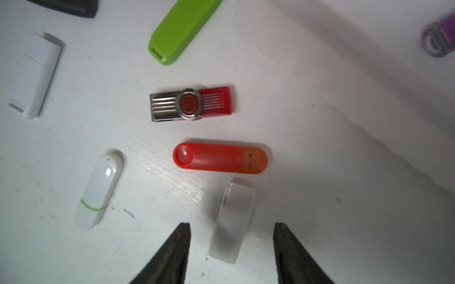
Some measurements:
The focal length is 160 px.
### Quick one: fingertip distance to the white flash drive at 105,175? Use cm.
roughly 9 cm

